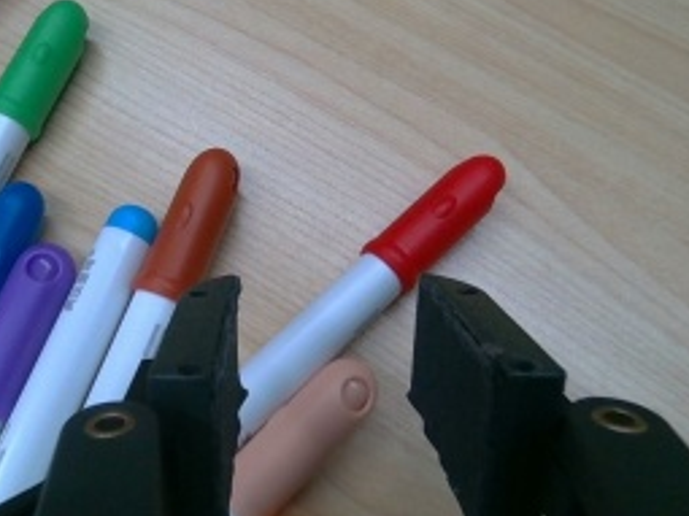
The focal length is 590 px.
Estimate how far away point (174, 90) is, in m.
0.190
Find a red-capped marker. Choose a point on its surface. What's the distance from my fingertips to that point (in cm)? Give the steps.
Where the fingertips would meet: pixel (324, 315), depth ≈ 11.2 cm
Red-capped marker: pixel (420, 236), depth ≈ 16.2 cm
Forward = object depth − fingertip depth = 16.2 − 11.2 = 5.0 cm
Right of the fingertips ≈ 3.0 cm
Down from the fingertips ≈ -1.9 cm
Distance = √(forward² + right² + down²) = √(5.0² + 3.0² + (-1.9)²) = 6.1 cm
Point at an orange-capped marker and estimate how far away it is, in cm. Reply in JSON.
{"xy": [195, 220], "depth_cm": 16.1}
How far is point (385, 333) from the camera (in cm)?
16.4
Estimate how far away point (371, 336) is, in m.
0.164
